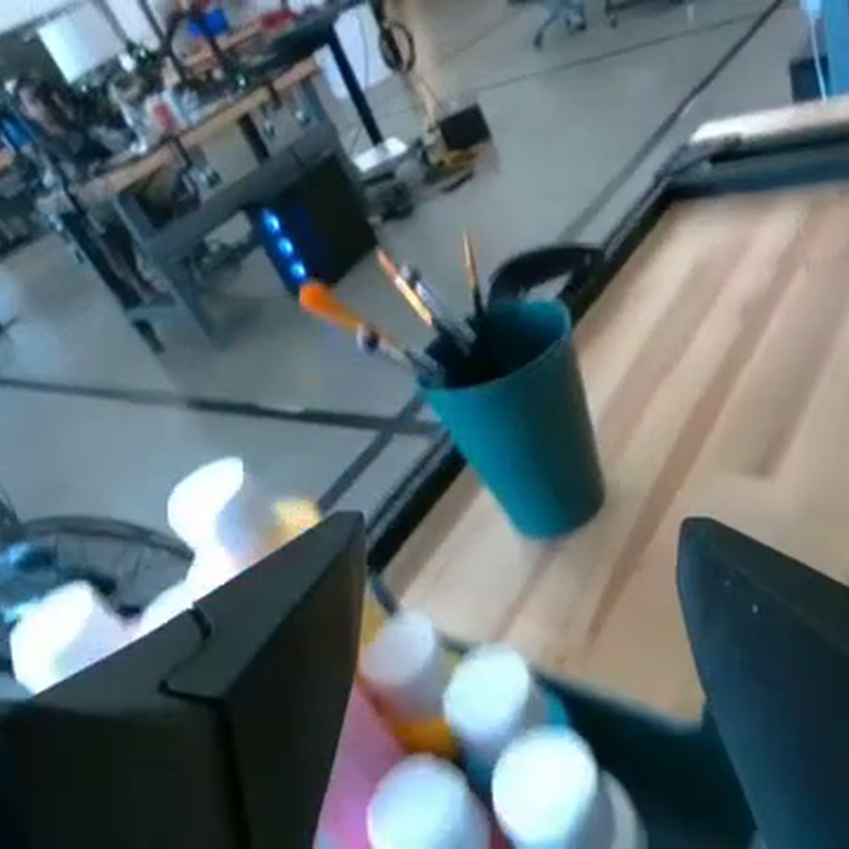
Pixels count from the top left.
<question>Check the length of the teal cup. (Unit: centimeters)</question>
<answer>12.0 centimetres end to end.</answer>
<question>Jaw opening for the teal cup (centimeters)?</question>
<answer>About 6.7 centimetres.</answer>
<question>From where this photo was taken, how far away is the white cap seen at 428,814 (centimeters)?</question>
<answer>Somewhere near 19.1 centimetres.</answer>
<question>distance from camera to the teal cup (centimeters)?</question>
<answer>Approximately 34.6 centimetres.</answer>
